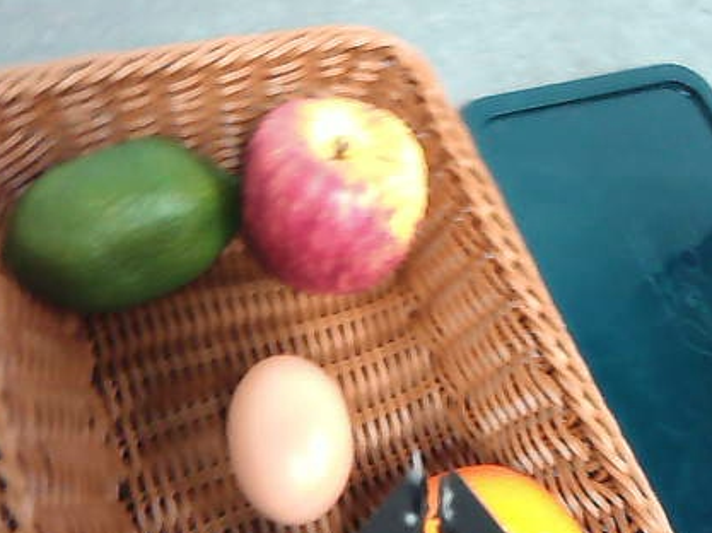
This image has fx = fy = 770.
By true physical size, the smaller of the avocado and the egg is the egg.
For the avocado versus the egg in the camera frame, the vertical direction is up.
Moving the apple over to the avocado requires a horizontal shift in the frame to the left.
To get to the spot where the egg at (289, 427) is, the apple at (335, 175) should go, by the camera's axes, 1 centimeter to the left, 9 centimeters down and 1 centimeter back.
